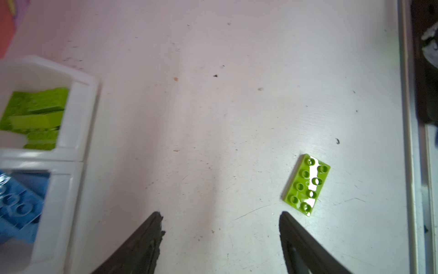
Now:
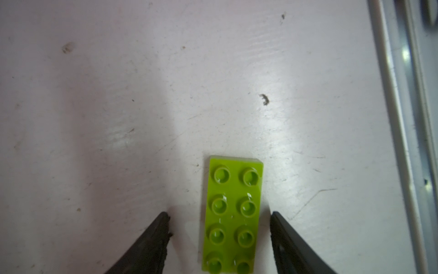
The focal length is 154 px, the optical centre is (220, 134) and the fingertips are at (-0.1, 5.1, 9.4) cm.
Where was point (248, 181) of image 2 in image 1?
[322, 170]
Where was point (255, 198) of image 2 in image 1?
[322, 180]
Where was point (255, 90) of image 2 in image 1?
[334, 135]
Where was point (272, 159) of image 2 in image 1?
[334, 169]
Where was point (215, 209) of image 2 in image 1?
[303, 175]
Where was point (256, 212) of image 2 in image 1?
[320, 187]
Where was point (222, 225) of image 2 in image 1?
[303, 183]
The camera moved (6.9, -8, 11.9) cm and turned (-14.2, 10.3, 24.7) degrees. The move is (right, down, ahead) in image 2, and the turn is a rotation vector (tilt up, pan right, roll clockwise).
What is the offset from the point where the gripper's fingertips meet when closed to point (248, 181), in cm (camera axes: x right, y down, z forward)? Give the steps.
Match in image 1: (322, 170)
Lens distortion: small
With the camera's turn undone = (322, 170) rotated by (14.2, -10.3, -24.7) degrees = (284, 95)
Shift in y = 95 − 181 = -86 px
Pixels from centre = 95 − 134 = -39 px
Depth = (focal length × move down − pixels from centre × move ahead) / shift = (154 × (-8) − (-39) × 11.9) / (-86) = (-1232 − (-464.1)) / (-86) = -767.9 / (-86) = 8.9 cm
Right of the camera = (x − centre x) × depth / focal length = (248 − 220) × 8.9 / 154 = 1.6 cm
Down from the camera = (y − centre y) × depth / focal length = (181 − 134) × 8.9 / 154 = 2.7 cm
Offset = (right, down, depth) − fingertips = (1.6, 2.7, 8.9) − (-0.1, 5.1, 9.4) = (1.7, -2.4, -0.5) cm
Would closing now pinch that exact spot? no
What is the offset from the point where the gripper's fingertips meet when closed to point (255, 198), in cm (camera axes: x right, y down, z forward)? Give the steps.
Match in image 1: (322, 180)
Lens distortion: small
With the camera's turn undone = (322, 180) rotated by (14.2, -10.3, -24.7) degrees = (287, 103)
Shift in y = 103 − 198 = -95 px
Pixels from centre = 103 − 134 = -31 px
Depth = (focal length × move down − pixels from centre × move ahead) / shift = (154 × (-8) − (-31) × 11.9) / (-95) = (-1232 − (-368.9)) / (-95) = -863.1 / (-95) = 9.1 cm
Right of the camera ≈ 2.1 cm
Down from the camera ≈ 3.5 cm
Offset = (right, down, depth) − fingertips = (2.1, 3.5, 9.1) − (-0.1, 5.1, 9.4) = (2.2, -1.6, -0.3) cm
Would closing now pinch that exact spot? maybe
